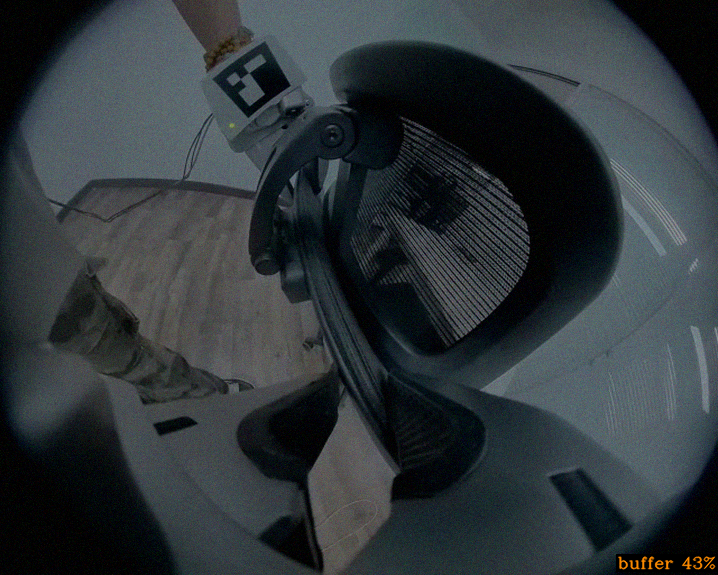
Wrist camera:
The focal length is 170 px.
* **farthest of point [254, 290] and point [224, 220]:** point [224, 220]
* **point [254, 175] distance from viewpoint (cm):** 132.6
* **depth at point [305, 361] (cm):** 89.1
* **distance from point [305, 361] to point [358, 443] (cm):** 54.9
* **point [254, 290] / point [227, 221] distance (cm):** 71.2
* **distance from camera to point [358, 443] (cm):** 73.0
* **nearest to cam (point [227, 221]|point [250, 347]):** point [250, 347]
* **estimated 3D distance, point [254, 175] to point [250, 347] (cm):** 158.0
